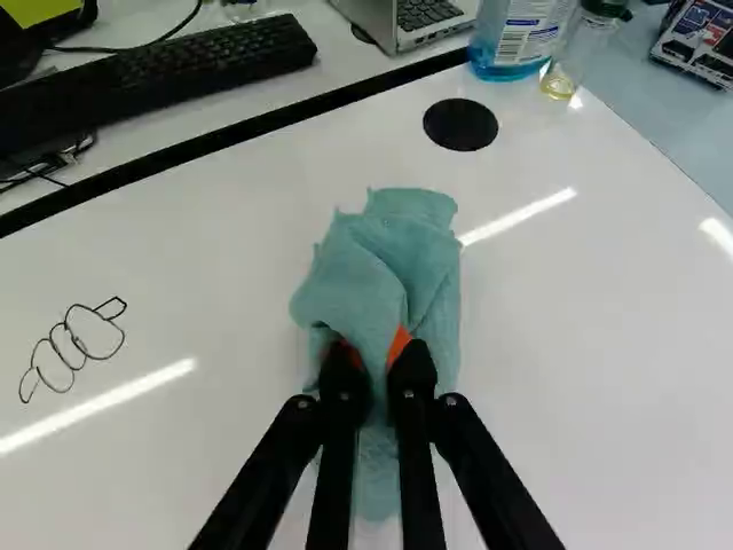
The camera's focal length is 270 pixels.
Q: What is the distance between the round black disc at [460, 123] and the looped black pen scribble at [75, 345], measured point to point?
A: 457 mm
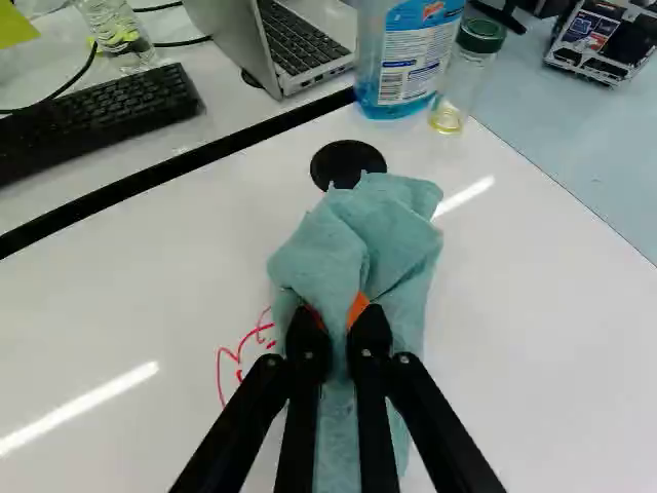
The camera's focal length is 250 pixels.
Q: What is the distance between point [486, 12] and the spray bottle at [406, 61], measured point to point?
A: 2786 mm
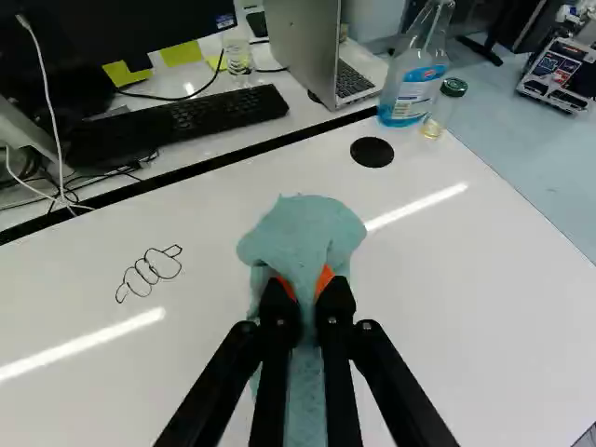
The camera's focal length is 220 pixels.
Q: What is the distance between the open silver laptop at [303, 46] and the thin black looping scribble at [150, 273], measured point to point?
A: 546 mm
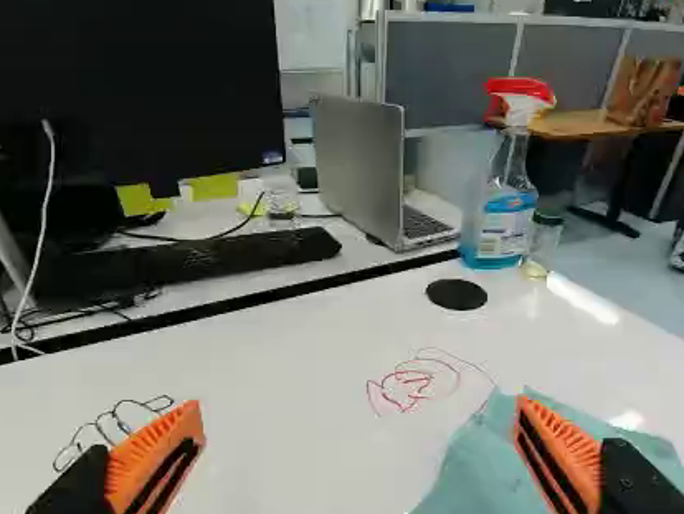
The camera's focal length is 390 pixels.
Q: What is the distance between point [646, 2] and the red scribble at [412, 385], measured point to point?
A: 4459 mm
